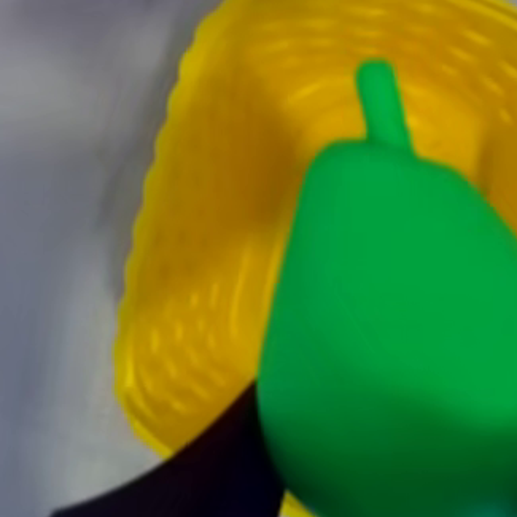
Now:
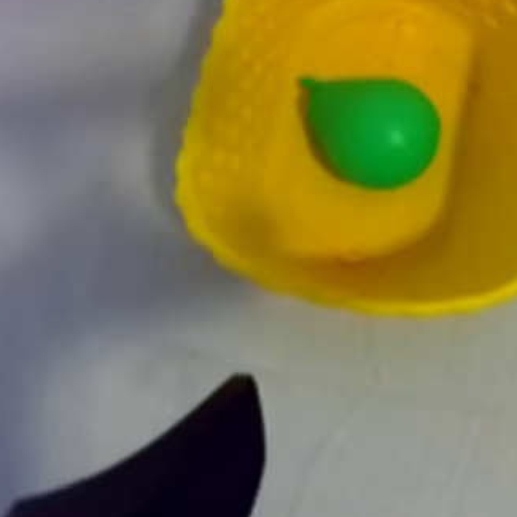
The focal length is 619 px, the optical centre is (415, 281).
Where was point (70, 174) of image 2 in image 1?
[26, 271]
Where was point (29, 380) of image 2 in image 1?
[1, 479]
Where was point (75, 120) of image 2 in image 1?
[28, 209]
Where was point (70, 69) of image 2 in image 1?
[20, 147]
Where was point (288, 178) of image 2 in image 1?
[260, 298]
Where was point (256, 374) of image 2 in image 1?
hidden
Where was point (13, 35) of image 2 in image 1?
out of view
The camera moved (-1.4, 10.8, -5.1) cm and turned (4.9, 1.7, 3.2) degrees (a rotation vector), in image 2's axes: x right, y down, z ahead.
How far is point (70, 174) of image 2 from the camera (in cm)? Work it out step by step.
Same point in image 1: (26, 271)
Lens distortion: too large to triangulate
Depth by eye: about 36.7 cm
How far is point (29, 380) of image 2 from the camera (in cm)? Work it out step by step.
Same point in image 1: (1, 479)
Lens distortion: too large to triangulate
Depth by eye: about 35.9 cm
